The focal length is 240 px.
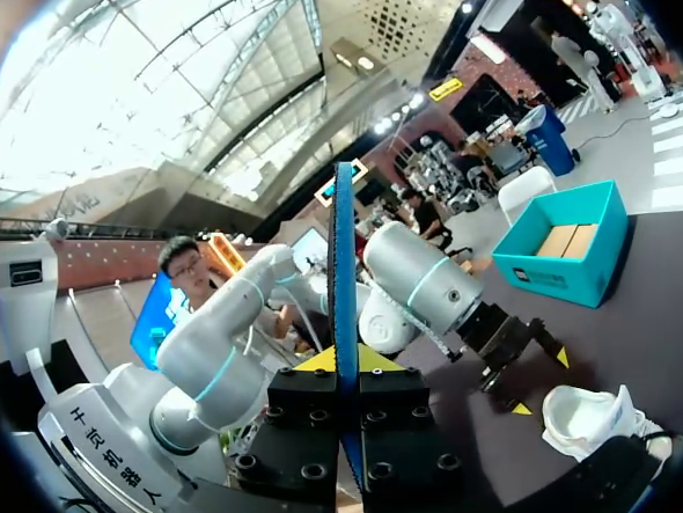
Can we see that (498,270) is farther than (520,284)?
Yes

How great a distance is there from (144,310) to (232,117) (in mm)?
4904

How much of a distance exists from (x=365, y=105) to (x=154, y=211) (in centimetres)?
600.0

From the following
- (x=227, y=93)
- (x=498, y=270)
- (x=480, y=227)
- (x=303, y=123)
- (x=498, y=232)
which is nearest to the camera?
(x=498, y=270)

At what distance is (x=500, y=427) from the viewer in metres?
0.314

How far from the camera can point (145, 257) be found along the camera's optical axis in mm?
2975

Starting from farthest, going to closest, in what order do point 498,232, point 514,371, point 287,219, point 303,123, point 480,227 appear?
point 287,219 > point 303,123 > point 480,227 > point 498,232 > point 514,371

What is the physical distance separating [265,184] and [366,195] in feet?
9.944

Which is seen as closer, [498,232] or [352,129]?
[498,232]

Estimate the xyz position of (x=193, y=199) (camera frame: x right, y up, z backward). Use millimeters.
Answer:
(-3531, 1344, -4954)

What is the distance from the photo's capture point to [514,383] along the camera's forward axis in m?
0.377

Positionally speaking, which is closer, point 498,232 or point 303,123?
point 498,232

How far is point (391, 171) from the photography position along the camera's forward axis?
6.861 meters

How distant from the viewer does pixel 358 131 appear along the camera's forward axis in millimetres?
6706

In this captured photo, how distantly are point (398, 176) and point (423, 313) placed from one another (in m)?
7.141

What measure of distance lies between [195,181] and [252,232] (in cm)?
305.9

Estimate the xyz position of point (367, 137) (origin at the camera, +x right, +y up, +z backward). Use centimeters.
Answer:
(77.3, 364.1, -680.1)

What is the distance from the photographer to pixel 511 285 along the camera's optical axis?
25.84 inches

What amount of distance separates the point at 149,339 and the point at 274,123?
5.895 meters

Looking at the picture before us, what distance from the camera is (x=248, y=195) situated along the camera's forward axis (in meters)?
6.641

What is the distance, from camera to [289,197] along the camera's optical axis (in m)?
7.375

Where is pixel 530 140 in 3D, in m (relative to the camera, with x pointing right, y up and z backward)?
(2.364, 1.464, -2.118)

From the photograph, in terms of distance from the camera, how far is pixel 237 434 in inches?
55.95
